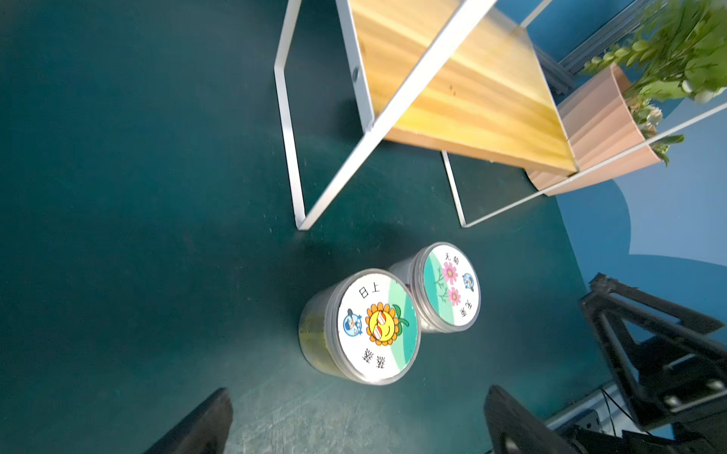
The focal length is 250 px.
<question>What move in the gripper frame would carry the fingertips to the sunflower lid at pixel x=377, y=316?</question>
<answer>Go 14 mm right, 47 mm down and 87 mm forward.</answer>
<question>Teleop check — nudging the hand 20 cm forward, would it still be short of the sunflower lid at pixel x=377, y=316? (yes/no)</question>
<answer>No.</answer>
